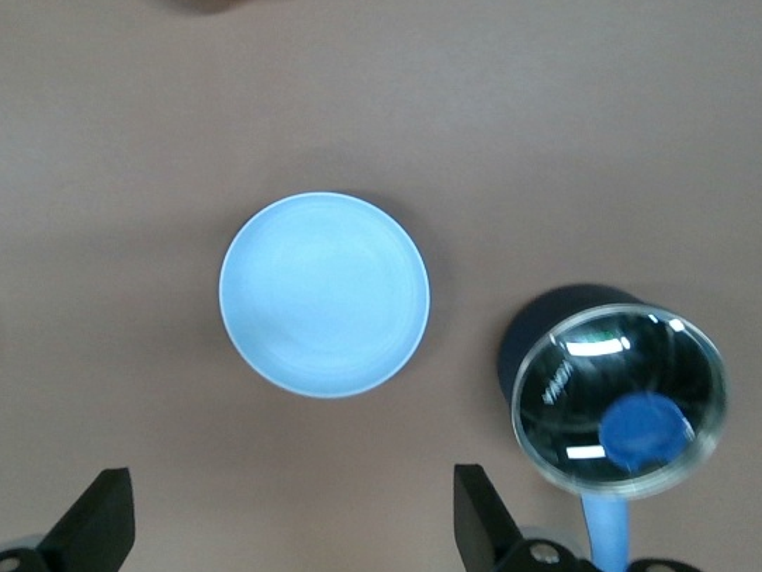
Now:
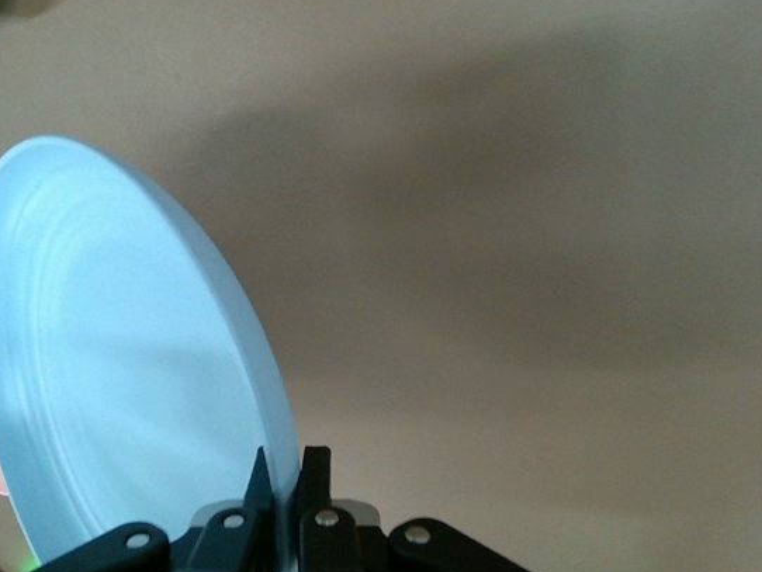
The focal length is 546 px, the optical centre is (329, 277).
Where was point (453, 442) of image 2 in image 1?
[150, 423]
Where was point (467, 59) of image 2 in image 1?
[146, 157]
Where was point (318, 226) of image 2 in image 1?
[53, 259]
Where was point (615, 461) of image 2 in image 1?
[254, 426]
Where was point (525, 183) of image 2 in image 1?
[183, 233]
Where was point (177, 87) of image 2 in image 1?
out of view
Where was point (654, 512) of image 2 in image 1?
[282, 463]
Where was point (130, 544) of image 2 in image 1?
on the gripper
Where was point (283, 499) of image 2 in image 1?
on the gripper
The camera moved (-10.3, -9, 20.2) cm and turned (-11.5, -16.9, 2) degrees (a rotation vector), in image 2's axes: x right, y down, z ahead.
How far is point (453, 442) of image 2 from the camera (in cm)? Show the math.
In image 1: (150, 423)
Lens distortion: small
Without the rotation = (150, 423) rotated by (11.5, 16.9, -2) degrees = (323, 308)
Disparity in y = 308 - 442 = -134 px
Pixels from centre = 308 - 277 = 31 px
Depth = (focal length × move down - pixels from centre × move ahead) / disparity = (546 × (-9) - 31 × 20.2) / (-134) = (-4914 - 626.2) / (-134) = -5540.2 / (-134) = 41.3 cm
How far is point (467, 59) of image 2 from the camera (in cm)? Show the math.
In image 1: (146, 157)
Lens distortion: small
Without the rotation = (146, 157) rotated by (11.5, 16.9, -2) degrees = (302, 49)
Disparity in x = 302 - 467 = -165 px
Pixels from centre = 302 - 329 = -27 px
Depth = (focal length × move right - pixels from centre × move ahead) / disparity = (546 × (-10.3) - (-27) × 20.2) / (-165) = (-5623.8 - (-545.4)) / (-165) = -5078.4 / (-165) = 30.8 cm
